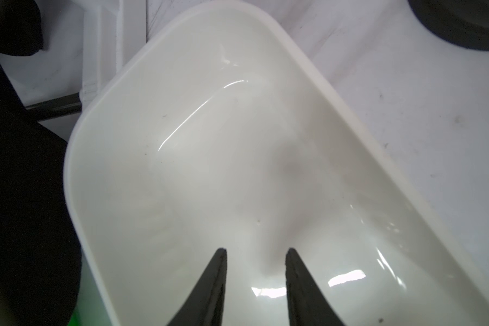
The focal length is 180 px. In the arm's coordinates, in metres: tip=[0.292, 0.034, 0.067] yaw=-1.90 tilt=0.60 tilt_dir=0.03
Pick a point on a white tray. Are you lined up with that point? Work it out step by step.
White tray: pixel (85, 226)
Going straight down, the gripper lands at: (270, 231)
Offset right in the image ≈ -0.108 m
Offset up in the image ≈ 0.010 m
Image right, in the arm's axes = (cos(yaw), sin(yaw)) = (cos(-1.90), sin(-1.90)) = (-0.323, -0.946)
Image up, in the arm's axes = (-sin(yaw), cos(yaw)) = (0.946, -0.323)
Move = offset right × image right + offset up × image up = -0.108 × (-0.323, -0.946) + 0.010 × (0.946, -0.323) = (0.044, 0.099) m
Goal = tip + move = (0.292, 0.034) + (0.044, 0.099) = (0.336, 0.133) m
Distance to move = √(0.044² + 0.099²) = 0.108 m
Lined up (within 0.02 m)? 0.108 ≥ 0.02, so no
